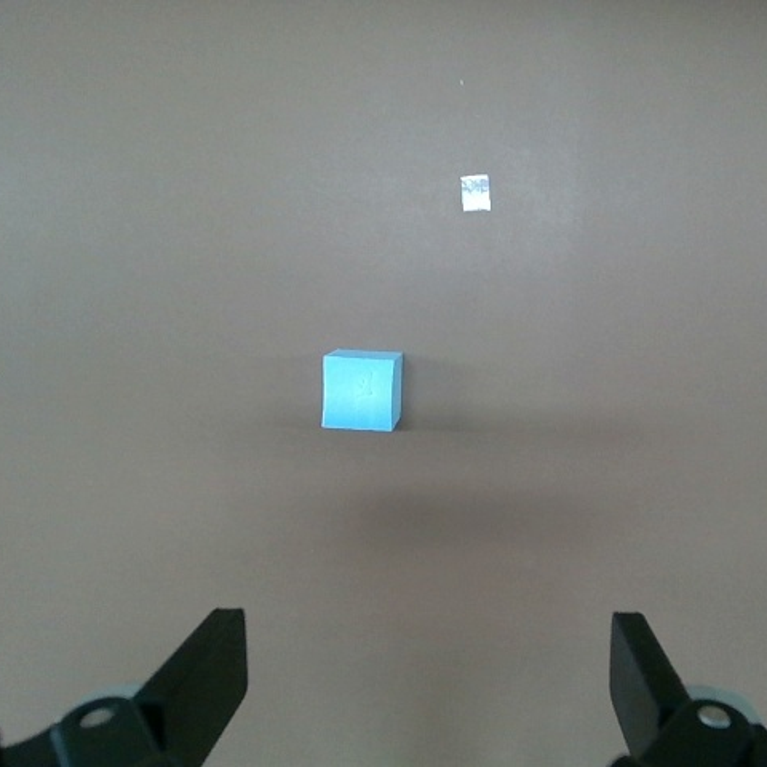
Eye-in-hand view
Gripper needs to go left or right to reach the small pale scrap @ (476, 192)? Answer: Right!
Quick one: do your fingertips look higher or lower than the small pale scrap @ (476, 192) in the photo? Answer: The fingertips are lower in the photo.
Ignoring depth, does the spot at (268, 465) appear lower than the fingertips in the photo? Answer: No.
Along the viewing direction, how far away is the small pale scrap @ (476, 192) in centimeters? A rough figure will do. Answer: Maybe 54 cm.
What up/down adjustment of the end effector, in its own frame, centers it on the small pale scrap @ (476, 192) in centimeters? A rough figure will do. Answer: 20 cm up.
